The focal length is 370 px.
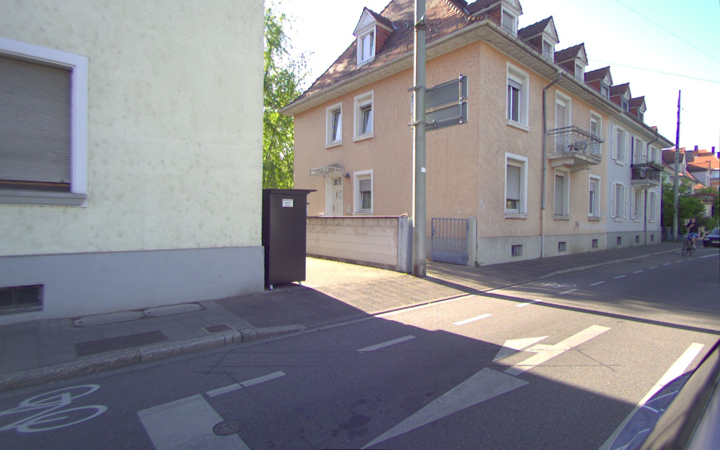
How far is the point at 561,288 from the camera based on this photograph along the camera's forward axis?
860 centimetres

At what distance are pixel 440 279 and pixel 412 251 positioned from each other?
42.5 inches

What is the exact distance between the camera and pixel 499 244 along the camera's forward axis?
12825 millimetres

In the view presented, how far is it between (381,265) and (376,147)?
6683mm

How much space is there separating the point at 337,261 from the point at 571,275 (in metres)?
6.93

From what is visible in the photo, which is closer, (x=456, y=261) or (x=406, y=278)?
(x=406, y=278)

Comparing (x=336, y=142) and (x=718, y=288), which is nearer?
(x=718, y=288)

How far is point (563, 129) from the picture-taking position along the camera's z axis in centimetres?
1495

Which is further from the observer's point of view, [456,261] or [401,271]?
[456,261]

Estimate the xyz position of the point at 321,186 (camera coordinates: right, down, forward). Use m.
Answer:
(-1.70, -1.67, 18.96)

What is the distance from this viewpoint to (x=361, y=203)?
1698 cm

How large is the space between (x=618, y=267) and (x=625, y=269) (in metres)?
0.36

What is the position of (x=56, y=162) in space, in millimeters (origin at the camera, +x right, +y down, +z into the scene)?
(-4282, -801, 5341)

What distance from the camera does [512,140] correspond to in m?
13.4

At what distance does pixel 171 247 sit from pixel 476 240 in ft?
29.8

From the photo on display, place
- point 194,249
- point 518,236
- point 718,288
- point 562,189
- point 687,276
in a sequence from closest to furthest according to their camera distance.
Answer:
point 194,249
point 718,288
point 687,276
point 518,236
point 562,189

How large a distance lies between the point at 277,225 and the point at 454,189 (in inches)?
293

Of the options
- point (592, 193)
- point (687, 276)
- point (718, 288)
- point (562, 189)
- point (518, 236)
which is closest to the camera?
point (718, 288)

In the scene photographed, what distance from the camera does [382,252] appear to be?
34.9ft

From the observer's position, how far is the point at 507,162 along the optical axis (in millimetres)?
13176

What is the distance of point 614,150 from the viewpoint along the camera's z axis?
20.8 m

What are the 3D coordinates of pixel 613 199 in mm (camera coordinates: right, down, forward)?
(14463, -1142, 20823)

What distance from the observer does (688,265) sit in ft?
44.4
